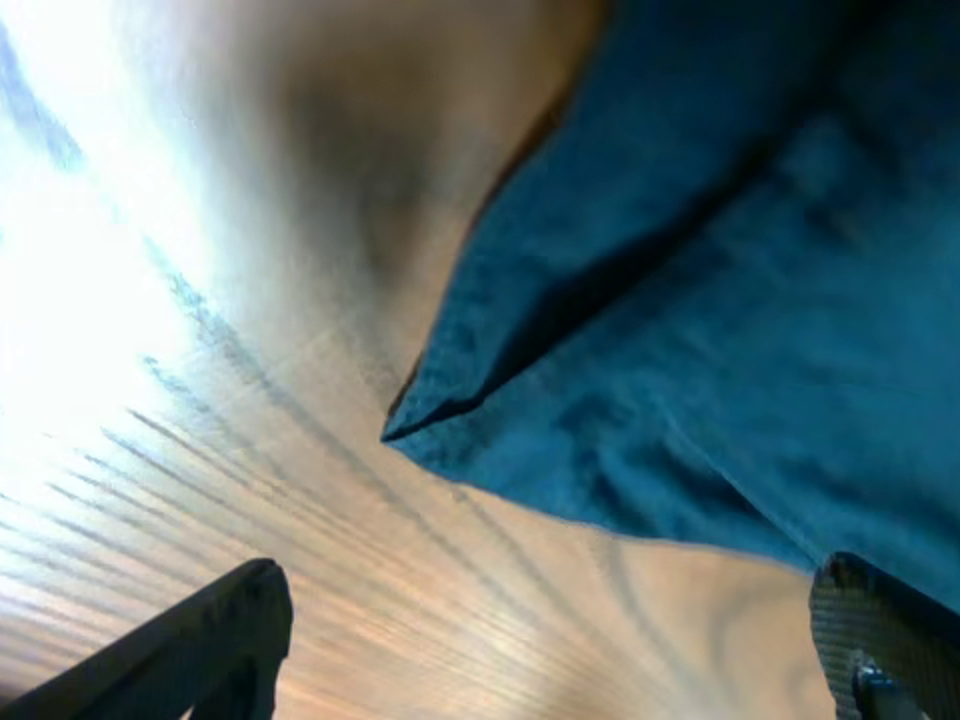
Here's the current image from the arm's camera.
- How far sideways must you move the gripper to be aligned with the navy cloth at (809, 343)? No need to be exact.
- 7 centimetres to the right
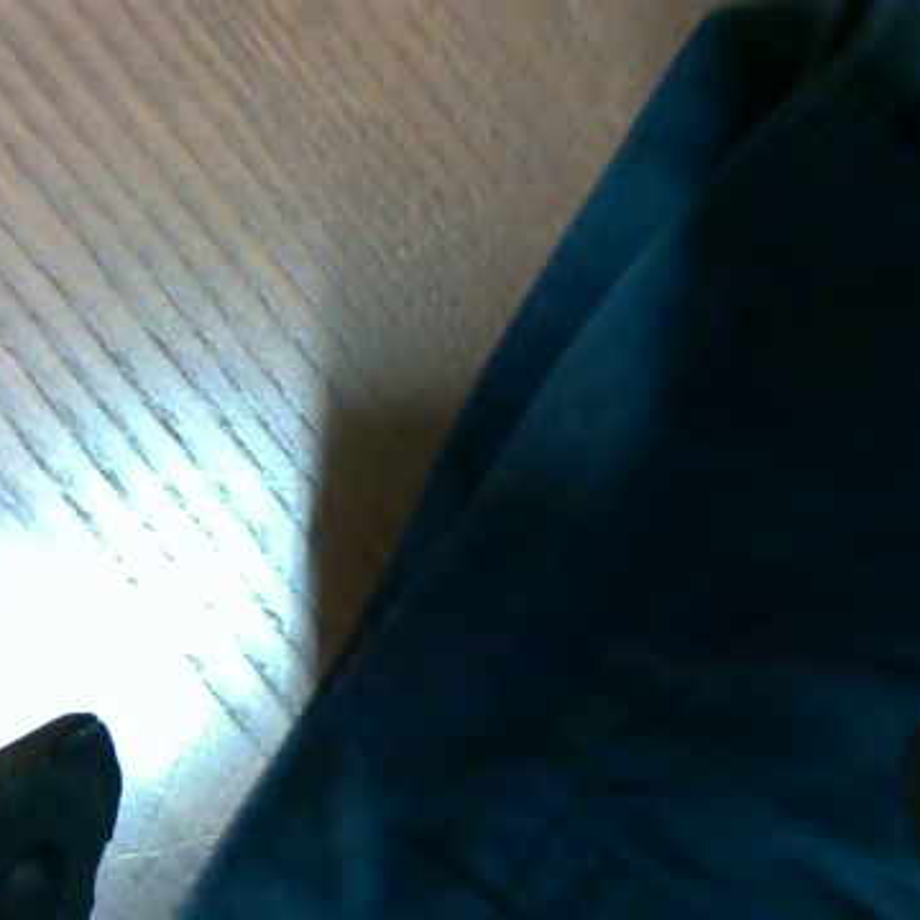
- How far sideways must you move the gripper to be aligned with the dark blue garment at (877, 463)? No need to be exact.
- 7 centimetres to the right
